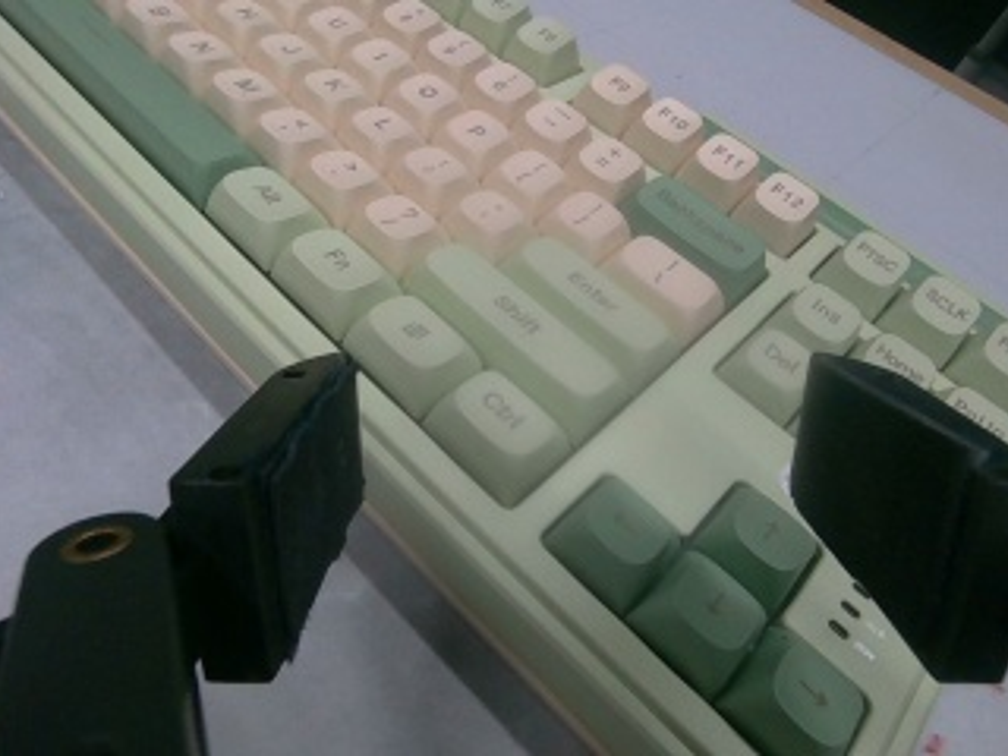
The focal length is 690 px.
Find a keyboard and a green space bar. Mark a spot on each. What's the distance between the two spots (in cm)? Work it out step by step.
Keyboard: pixel (398, 187), depth ≈ 16.0 cm
Green space bar: pixel (171, 127), depth ≈ 15.2 cm
Offset across the image ≈ 5.0 cm
Depth offset = 16.0 - 15.2 = 0.8 cm
Distance = √(offset across the image² + depth offset²) = √(5.0² + 0.8²) = 5.1 cm
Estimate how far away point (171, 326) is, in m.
0.153
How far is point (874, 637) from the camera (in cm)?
11.9
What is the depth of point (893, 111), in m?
0.322
